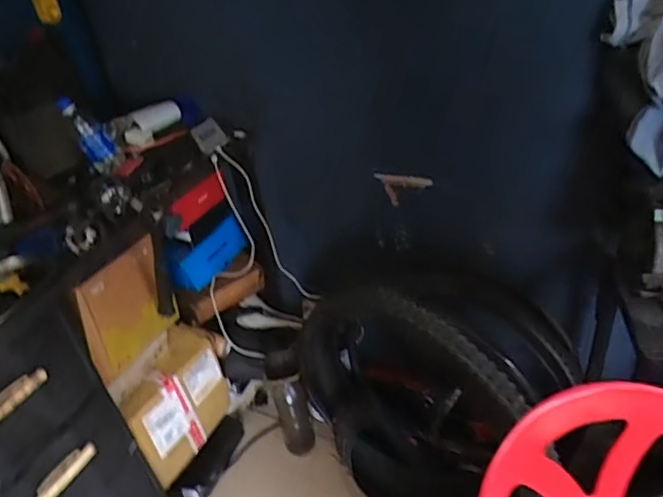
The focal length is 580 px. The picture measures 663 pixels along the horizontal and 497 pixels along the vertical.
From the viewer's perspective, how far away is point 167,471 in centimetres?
142.3

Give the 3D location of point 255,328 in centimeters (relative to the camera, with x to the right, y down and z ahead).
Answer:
(-22.1, 23.3, 168.9)

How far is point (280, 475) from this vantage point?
64.04 inches

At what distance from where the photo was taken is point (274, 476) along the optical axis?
162.4cm

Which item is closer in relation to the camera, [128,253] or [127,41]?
[128,253]

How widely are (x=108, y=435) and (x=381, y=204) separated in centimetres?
79.5

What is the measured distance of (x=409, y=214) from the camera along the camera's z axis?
56.12 inches

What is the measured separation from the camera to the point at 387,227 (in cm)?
147.3

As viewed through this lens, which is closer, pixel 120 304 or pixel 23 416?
pixel 23 416

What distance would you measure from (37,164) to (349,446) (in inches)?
39.42

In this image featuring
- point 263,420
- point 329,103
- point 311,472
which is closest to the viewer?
point 329,103

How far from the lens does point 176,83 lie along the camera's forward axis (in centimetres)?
156.7

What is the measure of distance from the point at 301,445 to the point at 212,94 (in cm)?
100.5

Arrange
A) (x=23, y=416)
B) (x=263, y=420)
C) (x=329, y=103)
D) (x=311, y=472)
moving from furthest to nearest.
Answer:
(x=263, y=420) → (x=311, y=472) → (x=329, y=103) → (x=23, y=416)

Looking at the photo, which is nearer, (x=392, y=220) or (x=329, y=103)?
(x=329, y=103)

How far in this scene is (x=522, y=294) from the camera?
4.404ft

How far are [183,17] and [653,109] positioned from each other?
100.3 cm

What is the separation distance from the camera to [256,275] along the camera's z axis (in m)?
1.63

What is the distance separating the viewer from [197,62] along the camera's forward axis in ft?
4.72

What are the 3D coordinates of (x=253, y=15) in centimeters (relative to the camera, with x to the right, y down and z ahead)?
(-15.6, -46.5, 116.2)

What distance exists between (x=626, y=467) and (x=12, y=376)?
96.5cm

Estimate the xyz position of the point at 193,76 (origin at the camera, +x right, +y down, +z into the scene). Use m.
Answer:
(-0.356, -0.444, 1.500)

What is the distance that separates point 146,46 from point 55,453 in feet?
3.25
